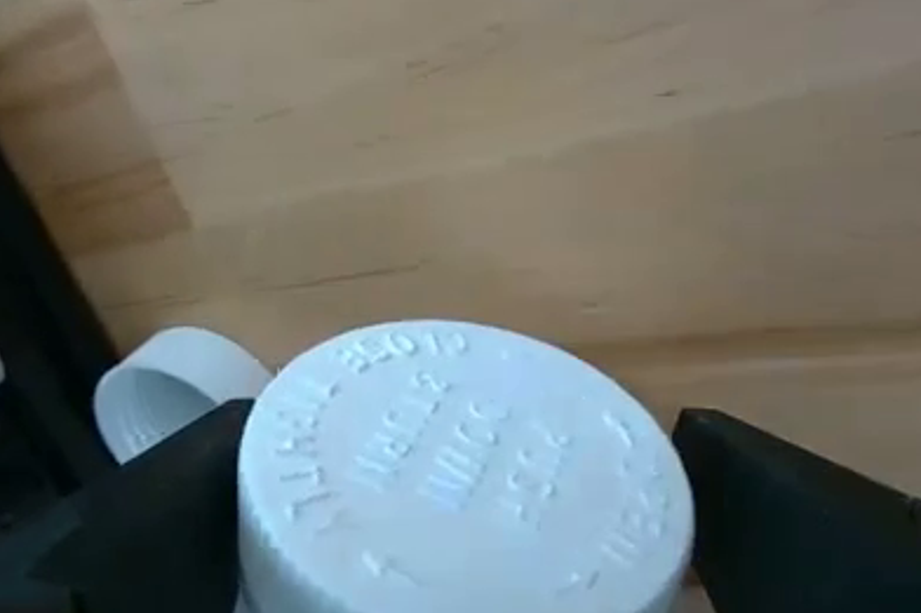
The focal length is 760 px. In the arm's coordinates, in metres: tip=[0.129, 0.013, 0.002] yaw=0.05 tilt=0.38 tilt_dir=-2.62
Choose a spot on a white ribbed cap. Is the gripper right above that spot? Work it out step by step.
White ribbed cap: pixel (459, 487)
Spot straight below the gripper: (466, 434)
Error right in the image ≈ 0.005 m
Error up in the image ≈ 0.012 m (as if seen from straight overhead; perspective puts the point's pixel below the landing spot)
Image right, in the arm's axes = (cos(yaw), sin(yaw)) = (cos(0.05), sin(0.05)) = (0.999, 0.050)
Image up, in the arm's axes = (-sin(yaw), cos(yaw)) = (-0.050, 0.999)
Move = error right * image right + error up * image up = 0.005 * (0.999, 0.050) + 0.012 * (-0.050, 0.999) = (0.004, 0.012) m
Target = tip + move = (0.129, 0.013) + (0.004, 0.012) = (0.133, 0.025) m
Distance to move = sqrt(0.004^2 + 0.012^2) = 0.013 m
Lined up (within 0.02 m)? 0.013 < 0.02, so yes
